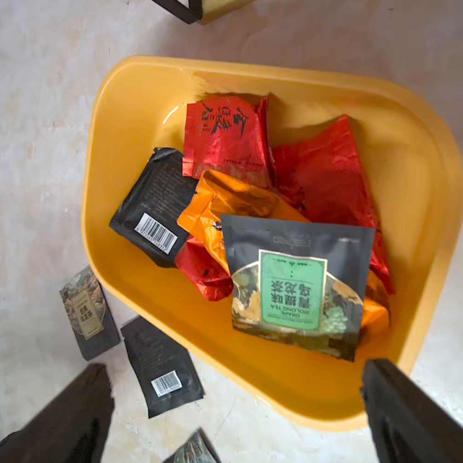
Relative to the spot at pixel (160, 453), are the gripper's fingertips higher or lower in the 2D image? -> Higher
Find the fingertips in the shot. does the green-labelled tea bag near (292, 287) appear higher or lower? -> Higher
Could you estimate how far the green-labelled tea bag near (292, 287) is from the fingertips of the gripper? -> Approximately 0.094 m
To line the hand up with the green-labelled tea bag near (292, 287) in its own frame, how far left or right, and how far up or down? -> Right 0.034 m, down 0.030 m
